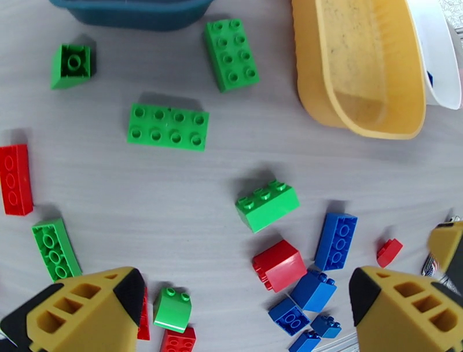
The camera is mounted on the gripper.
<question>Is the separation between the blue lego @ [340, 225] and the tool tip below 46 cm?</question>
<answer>Yes.</answer>
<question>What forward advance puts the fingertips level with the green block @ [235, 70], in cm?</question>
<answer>15.1 cm.</answer>
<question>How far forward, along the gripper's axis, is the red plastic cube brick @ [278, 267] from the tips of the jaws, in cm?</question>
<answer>8.8 cm.</answer>
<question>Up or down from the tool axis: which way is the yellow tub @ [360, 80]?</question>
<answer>Up.</answer>
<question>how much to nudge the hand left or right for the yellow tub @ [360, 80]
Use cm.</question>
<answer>Right: 14.5 cm.</answer>
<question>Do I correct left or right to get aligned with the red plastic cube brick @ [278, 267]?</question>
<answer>Right.</answer>
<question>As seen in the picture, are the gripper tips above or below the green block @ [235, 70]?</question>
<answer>Below.</answer>
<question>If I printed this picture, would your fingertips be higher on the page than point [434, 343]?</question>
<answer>Yes.</answer>
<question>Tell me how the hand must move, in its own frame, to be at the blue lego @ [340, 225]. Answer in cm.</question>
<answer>Right: 10.8 cm / down: 8.0 cm / forward: 13.1 cm.</answer>
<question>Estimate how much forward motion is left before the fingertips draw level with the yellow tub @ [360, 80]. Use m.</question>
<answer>0.213 m.</answer>
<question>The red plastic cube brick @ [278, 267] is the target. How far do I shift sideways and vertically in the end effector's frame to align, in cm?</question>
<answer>Right: 3.4 cm / down: 9.1 cm.</answer>
